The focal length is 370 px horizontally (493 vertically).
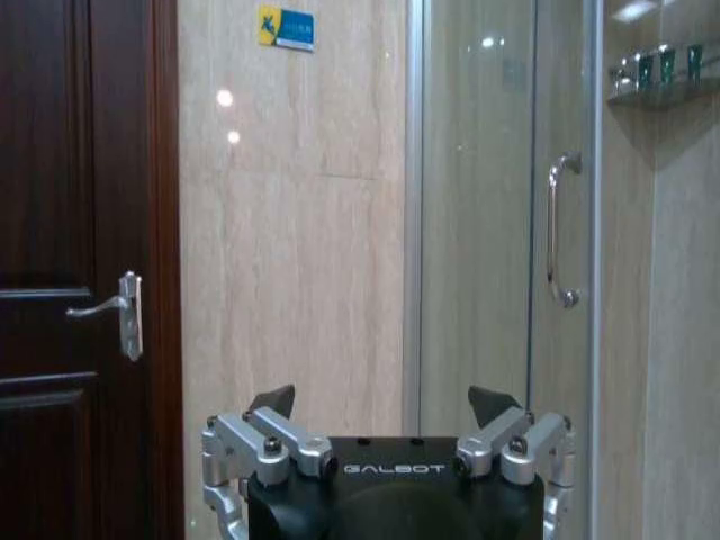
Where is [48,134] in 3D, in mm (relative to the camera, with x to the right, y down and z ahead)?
(-636, -212, 751)

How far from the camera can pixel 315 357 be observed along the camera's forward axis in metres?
0.822

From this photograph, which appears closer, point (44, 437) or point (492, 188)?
point (492, 188)

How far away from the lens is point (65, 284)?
767mm

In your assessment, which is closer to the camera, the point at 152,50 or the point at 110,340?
the point at 152,50

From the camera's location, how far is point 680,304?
1042 millimetres

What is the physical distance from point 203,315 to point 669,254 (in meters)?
1.290

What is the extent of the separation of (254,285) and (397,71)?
0.500 metres

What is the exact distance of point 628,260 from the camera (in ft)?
3.591

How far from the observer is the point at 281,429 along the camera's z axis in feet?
0.436

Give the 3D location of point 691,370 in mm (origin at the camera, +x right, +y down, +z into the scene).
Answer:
(929, 206, 1009)

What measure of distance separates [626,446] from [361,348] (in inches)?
35.01

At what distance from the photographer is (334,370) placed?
0.835m

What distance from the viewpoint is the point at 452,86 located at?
799mm

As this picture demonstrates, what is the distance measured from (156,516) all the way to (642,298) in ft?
4.488

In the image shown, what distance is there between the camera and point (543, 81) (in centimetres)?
51.5

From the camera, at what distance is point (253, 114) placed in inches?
30.59

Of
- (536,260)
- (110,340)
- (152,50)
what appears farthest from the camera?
(110,340)

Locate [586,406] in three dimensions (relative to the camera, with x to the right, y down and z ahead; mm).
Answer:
(297, 131, 472)

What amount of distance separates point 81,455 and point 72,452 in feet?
0.056

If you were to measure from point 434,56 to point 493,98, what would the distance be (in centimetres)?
26.2

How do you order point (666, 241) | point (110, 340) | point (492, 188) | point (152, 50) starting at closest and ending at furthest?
point (492, 188) < point (152, 50) < point (110, 340) < point (666, 241)
